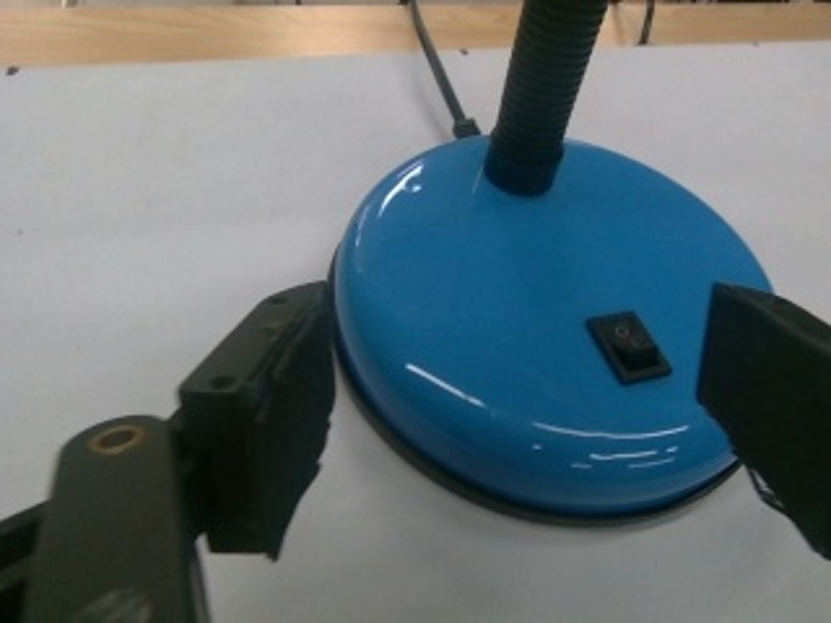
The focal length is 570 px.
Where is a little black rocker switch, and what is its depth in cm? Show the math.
Pixel: (627, 351)
Endpoints: (608, 314), (647, 378)
Apparent size = √((647 - 608)² + (378 - 314)²) = 75 px
Actual size ≈ 2.0 cm
Depth = focal length × actual size / apparent size = 570 × 2.0 / 75 = 15.2 cm
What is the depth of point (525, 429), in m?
0.135
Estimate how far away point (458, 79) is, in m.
0.276
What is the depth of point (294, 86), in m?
0.253
